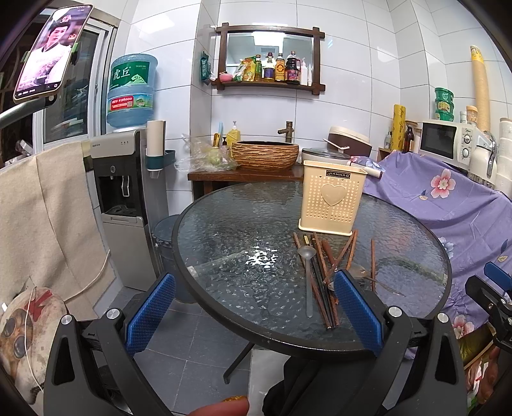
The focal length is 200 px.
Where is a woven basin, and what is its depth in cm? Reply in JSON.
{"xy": [265, 155], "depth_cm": 94.2}
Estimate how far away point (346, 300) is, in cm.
9.2
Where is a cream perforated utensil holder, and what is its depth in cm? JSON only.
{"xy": [333, 200], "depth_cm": 40.3}
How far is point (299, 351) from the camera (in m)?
0.19
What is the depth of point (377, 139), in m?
1.22
